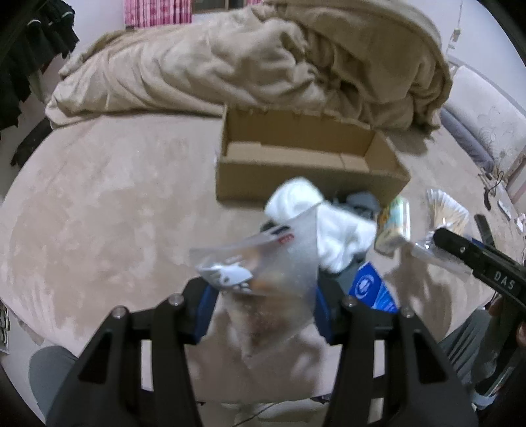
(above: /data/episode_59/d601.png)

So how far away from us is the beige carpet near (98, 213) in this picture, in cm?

It's 20 cm away.

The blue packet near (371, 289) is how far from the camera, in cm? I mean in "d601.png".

Depth: 18 cm.

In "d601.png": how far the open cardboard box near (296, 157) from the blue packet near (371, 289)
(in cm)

Just about 22 cm.

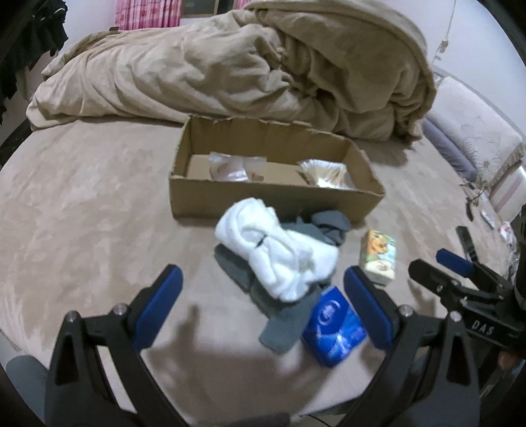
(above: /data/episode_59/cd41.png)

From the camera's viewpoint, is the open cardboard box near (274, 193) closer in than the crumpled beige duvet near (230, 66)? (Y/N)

Y.

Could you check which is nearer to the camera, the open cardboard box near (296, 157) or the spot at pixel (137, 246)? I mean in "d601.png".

The spot at pixel (137, 246) is closer.

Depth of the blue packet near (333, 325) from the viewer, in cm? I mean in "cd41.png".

Around 17 cm.

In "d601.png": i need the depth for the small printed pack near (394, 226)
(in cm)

The small printed pack near (394, 226) sits about 20 cm away.

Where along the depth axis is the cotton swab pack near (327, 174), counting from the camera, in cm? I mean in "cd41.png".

Close to 27 cm.

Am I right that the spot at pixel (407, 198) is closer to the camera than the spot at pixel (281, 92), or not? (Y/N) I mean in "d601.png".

Y.

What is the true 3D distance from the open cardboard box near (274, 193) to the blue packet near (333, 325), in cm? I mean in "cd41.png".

14 cm or so.

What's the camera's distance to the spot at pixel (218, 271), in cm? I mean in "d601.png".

Close to 9 cm.

